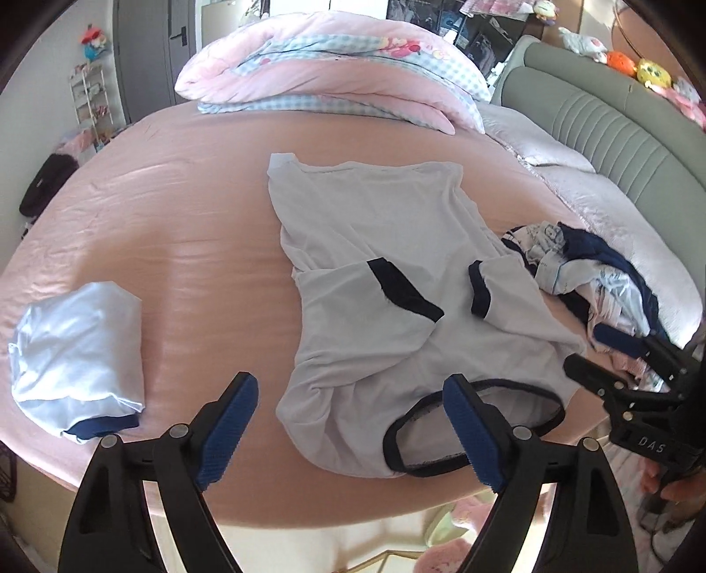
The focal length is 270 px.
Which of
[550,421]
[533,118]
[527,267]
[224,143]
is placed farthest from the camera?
[533,118]

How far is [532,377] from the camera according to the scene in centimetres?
21.1

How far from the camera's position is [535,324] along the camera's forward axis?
0.24m

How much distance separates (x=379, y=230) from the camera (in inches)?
13.13

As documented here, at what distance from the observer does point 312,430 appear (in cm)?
16.4

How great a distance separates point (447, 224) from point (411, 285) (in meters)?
0.16

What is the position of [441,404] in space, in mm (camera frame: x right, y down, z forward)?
(74, 84, 200)

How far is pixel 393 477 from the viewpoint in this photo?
0.551 ft

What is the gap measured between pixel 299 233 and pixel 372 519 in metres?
0.29

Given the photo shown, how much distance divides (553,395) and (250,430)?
267 millimetres

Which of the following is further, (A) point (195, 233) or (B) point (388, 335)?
(A) point (195, 233)

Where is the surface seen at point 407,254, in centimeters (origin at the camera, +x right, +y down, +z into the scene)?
(6.7, -5.4, 30.8)

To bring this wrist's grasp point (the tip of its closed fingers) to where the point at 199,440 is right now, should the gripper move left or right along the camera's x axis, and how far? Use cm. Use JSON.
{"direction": "left", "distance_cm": 4.4}

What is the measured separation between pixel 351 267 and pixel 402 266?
0.266ft

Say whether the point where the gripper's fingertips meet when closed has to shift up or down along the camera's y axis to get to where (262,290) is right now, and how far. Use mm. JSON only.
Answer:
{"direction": "up", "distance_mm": 46}

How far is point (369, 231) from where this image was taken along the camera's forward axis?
1.086ft

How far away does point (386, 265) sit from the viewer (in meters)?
0.23

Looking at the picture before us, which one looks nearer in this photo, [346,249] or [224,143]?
[346,249]

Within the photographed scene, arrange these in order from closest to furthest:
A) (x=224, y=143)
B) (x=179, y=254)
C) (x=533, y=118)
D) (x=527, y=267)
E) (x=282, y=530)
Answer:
1. (x=282, y=530)
2. (x=179, y=254)
3. (x=527, y=267)
4. (x=224, y=143)
5. (x=533, y=118)

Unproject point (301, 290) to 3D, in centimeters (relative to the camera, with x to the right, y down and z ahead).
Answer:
(-4.3, -1.0, 24.2)

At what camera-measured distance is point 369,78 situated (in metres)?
0.54

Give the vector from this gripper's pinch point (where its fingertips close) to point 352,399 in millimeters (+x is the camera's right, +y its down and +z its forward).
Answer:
(3, 37, 60)

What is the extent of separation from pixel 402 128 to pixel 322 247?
585mm

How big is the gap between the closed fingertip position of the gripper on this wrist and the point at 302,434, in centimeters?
7.0

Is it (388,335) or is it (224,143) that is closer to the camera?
(388,335)

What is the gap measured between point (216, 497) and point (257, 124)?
0.79 metres

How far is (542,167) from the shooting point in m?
0.60
